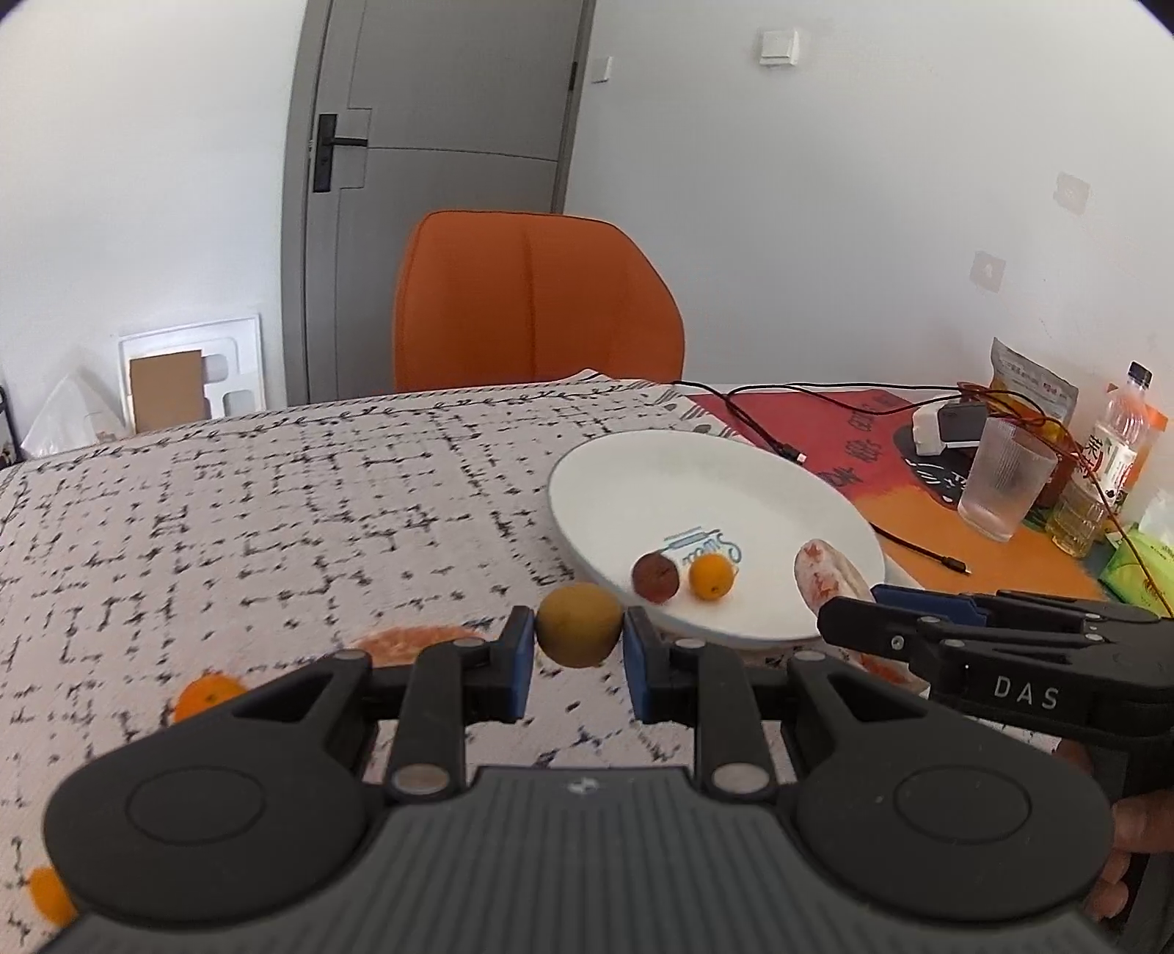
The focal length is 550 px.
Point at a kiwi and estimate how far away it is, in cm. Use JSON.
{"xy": [579, 624], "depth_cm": 14.3}
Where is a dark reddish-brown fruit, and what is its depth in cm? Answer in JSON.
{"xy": [656, 577], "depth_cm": 27.6}
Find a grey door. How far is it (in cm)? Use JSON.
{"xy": [433, 169], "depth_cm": 137.5}
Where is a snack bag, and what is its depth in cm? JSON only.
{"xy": [1031, 389], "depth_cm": 52.8}
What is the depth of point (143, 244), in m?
1.037
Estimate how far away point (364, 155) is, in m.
1.253
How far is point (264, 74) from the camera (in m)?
0.969
